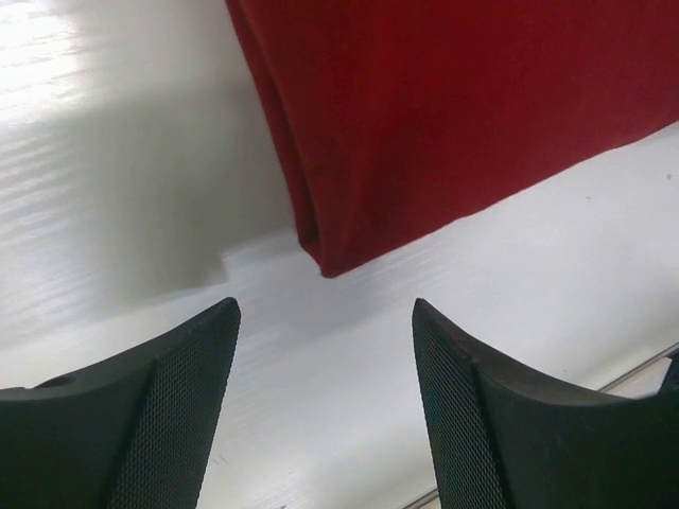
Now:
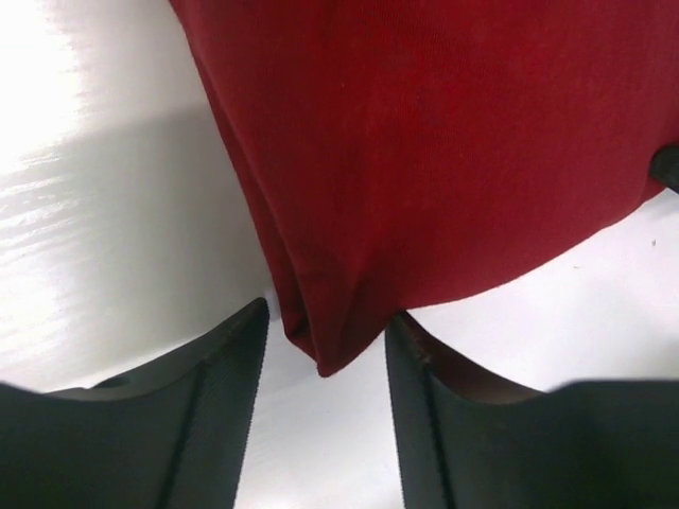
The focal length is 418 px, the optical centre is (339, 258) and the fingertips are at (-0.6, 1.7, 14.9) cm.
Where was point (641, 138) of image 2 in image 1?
[661, 40]
